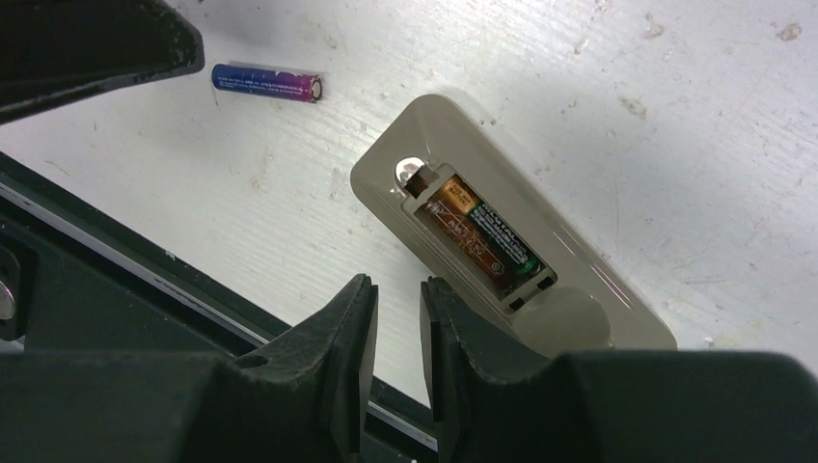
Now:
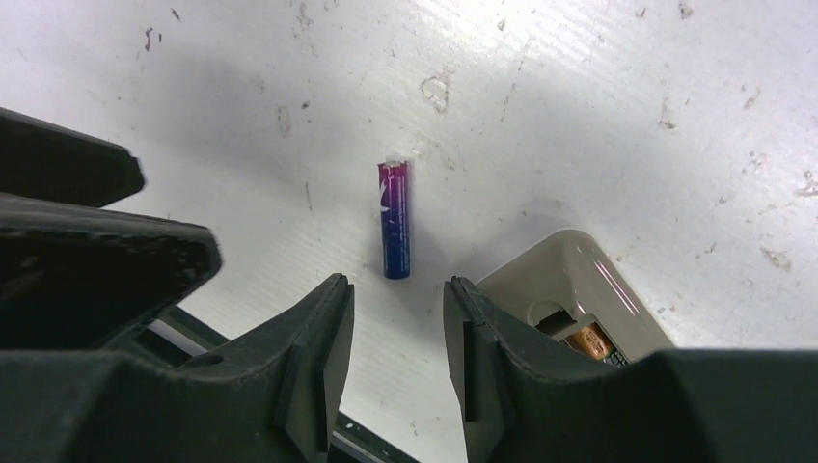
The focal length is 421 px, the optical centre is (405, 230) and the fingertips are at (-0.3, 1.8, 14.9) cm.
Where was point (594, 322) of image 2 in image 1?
[455, 174]
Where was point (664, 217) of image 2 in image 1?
[526, 75]
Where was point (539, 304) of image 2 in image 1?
[404, 162]
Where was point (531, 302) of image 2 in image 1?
[397, 161]
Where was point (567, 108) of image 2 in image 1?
out of view
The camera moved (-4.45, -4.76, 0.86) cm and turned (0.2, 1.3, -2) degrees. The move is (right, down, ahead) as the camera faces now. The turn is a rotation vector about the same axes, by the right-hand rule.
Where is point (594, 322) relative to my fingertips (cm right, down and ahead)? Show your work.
Same point in image 1: (455, 174)
Lens distortion: small
Corrected for the turn = (455, 174) rotated by (-0.2, -1.3, 2) degrees = (447, 177)
Disparity in x = 447 − 594 = -147 px
Pixels from centre = 447 − 405 = 42 px
Depth = (focal length × move right − pixels from centre × move ahead) / disparity = (421 × (-4.45) − 42 × 0.86) / (-147) = (-1873.45 − 36.12) / (-147) = -1909.57 / (-147) = 13.0 cm
Right of the camera = (x − centre x) × depth / focal length = (594 − 405) × 13.0 / 421 = 5.8 cm
Down from the camera = (y − centre y) × depth / focal length = (322 − 230) × 13.0 / 421 = 2.8 cm
Offset = (right, down, depth) − fingertips = (5.8, 2.8, 13.0) − (-0.3, 1.8, 14.9) = (6.1, 1.0, -1.9) cm
Is that point where the fingertips would close? no
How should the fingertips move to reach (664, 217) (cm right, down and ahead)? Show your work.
Same point in image 1: (526, 75)
Lens distortion: small
Corrected for the turn = (526, 75) rotated by (-0.2, -1.3, 2) degrees = (521, 82)
Disparity in x = 521 − 664 = -143 px
Pixels from centre = 521 − 405 = 116 px
Depth = (focal length × move right − pixels from centre × move ahead) / disparity = (421 × (-4.45) − 116 × 0.86) / (-143) = (-1873.45 − 99.76) / (-143) = -1973.21 / (-143) = 13.8 cm
Right of the camera = (x − centre x) × depth / focal length = (664 − 405) × 13.8 / 421 = 8.5 cm
Down from the camera = (y − centre y) × depth / focal length = (217 − 230) × 13.8 / 421 = -0.4 cm
Offset = (right, down, depth) − fingertips = (8.5, -0.4, 13.8) − (-0.3, 1.8, 14.9) = (8.8, -2.2, -1.1) cm
Is that point where the fingertips would close? no
